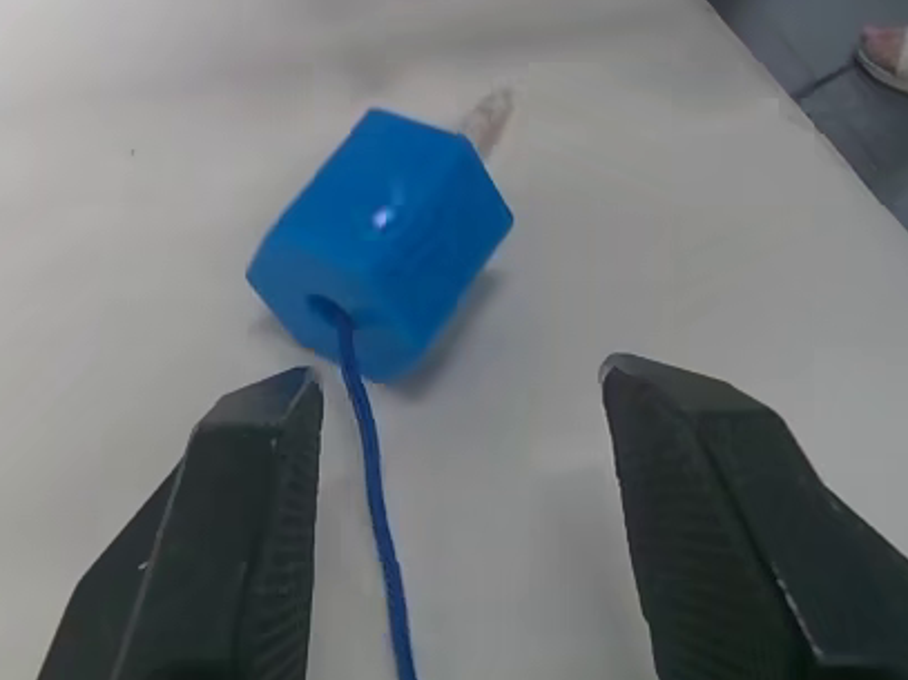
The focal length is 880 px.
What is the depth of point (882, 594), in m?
0.060
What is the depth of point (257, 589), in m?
0.062
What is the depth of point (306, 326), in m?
0.132
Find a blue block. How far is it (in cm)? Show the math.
Position in the image: (389, 235)
Opposite edges: (310, 347), (453, 134)
Span in pixels = √((453 − 310)² + (347 − 134)²) = 257 px
True span ≈ 3.8 cm
Distance = focal length × true span ÷ span in pixels = 880 × 3.8 ÷ 257 = 13.0 cm
